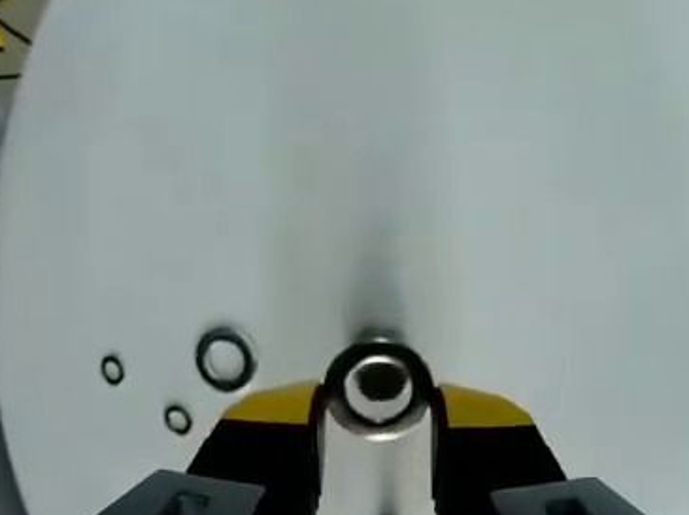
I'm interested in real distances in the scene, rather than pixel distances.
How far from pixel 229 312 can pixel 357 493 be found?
123 mm

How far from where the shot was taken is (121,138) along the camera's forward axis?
0.222 metres

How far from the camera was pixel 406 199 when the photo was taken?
0.680ft

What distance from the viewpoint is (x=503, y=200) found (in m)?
0.204

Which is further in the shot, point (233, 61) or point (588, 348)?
point (233, 61)

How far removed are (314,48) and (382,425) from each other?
0.680 ft

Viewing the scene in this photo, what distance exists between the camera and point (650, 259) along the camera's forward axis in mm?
195

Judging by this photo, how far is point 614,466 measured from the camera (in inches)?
7.30

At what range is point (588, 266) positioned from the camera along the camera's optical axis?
0.649 feet

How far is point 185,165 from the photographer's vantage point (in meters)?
0.217

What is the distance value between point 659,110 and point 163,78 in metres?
0.342

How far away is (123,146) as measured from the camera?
0.221m

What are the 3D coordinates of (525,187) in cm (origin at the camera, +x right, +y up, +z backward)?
(10.0, 3.7, -20.4)

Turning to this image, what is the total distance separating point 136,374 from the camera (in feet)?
0.686

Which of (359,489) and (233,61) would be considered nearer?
(359,489)

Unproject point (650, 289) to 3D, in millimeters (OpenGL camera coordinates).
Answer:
(186, -25, -193)

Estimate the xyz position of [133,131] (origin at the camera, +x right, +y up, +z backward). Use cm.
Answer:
(-13.7, 7.7, -22.2)

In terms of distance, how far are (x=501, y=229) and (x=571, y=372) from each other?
0.093 m

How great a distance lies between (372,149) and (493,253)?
86 millimetres

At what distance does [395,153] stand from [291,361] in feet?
0.406
